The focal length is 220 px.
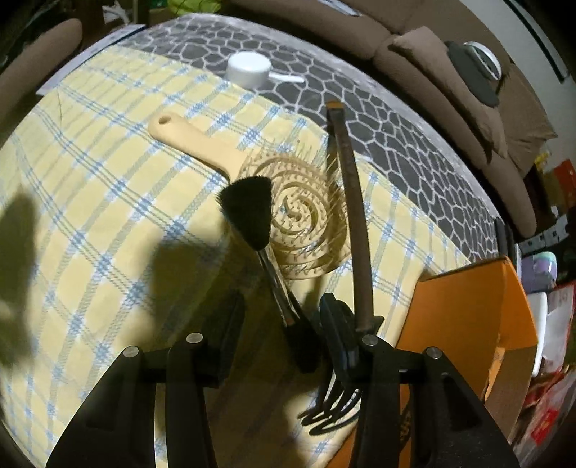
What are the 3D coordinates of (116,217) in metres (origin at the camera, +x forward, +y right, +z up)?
(0.113, -0.107, 0.014)

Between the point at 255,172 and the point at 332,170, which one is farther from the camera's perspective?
the point at 332,170

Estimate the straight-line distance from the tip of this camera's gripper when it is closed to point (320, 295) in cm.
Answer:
2.8

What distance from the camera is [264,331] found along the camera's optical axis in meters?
0.12

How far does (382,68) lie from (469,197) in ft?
1.83

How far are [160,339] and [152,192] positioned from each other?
9.2cm

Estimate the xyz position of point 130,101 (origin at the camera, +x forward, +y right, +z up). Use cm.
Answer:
(13.7, -13.9, 12.6)

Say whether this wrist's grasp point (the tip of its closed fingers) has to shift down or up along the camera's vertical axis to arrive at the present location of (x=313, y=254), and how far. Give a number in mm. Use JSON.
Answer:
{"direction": "up", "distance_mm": 28}

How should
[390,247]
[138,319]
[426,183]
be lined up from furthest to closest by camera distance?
1. [426,183]
2. [390,247]
3. [138,319]

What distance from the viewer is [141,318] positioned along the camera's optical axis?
103 mm

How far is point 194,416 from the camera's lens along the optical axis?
4.1cm

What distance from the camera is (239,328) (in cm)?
9.3

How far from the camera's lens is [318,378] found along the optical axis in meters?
0.12

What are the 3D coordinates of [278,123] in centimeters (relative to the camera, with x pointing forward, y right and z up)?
(17.1, -0.4, 9.9)

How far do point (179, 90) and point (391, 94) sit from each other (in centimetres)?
30.6

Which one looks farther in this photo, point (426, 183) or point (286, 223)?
point (426, 183)

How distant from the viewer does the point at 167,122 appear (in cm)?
14.0

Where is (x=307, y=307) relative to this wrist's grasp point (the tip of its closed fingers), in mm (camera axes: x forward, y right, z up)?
(8, 14, -7)

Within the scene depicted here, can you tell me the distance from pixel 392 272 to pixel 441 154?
0.25 meters

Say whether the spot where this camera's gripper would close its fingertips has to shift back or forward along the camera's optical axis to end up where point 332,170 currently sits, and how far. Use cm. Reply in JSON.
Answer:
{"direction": "forward", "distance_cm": 4.3}

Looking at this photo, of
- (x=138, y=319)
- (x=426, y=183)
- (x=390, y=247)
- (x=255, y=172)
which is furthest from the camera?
(x=426, y=183)

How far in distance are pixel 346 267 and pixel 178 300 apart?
11.4 centimetres

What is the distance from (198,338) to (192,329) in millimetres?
46

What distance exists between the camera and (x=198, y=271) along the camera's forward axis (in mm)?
123

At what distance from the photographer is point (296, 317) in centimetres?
10.8

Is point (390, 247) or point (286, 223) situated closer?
point (286, 223)

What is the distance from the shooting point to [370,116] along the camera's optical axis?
0.735 feet
